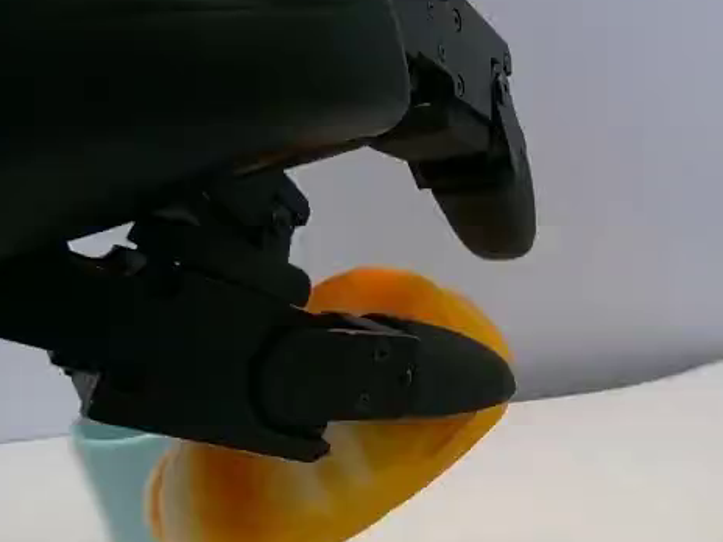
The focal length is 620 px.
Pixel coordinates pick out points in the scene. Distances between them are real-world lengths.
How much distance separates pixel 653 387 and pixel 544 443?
0.332ft

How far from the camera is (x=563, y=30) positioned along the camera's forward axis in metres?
0.381

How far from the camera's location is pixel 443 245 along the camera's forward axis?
0.437 meters

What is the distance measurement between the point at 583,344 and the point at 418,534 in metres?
0.211

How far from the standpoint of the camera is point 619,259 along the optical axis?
42.3 cm

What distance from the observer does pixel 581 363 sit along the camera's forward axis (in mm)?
450

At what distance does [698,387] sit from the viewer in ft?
1.279

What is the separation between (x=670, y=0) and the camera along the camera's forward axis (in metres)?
0.366

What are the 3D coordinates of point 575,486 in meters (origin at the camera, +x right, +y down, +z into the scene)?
(0.114, 0.116, 0.317)

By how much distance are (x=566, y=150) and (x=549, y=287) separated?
99 mm

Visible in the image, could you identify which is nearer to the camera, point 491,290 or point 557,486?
point 557,486

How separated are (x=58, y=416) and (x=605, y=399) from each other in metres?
0.425

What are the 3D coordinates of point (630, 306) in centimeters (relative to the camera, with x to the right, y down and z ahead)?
(19.6, 2.6, 43.3)

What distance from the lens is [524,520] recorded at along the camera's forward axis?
29.9 centimetres

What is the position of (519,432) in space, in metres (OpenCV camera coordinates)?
(0.101, 0.103, 0.383)

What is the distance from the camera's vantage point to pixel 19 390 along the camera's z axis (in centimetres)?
51.3

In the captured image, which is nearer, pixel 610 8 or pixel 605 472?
pixel 605 472

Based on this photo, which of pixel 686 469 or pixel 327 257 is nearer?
pixel 686 469

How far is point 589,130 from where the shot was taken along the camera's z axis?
39.8 centimetres

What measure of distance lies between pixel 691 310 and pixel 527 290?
121mm
